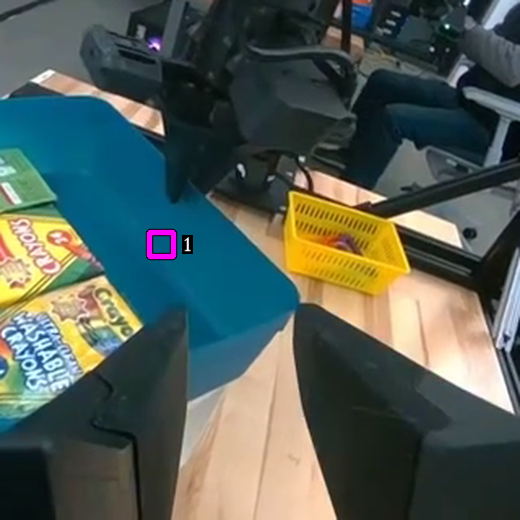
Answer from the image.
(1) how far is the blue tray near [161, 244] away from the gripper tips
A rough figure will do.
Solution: 28 centimetres.
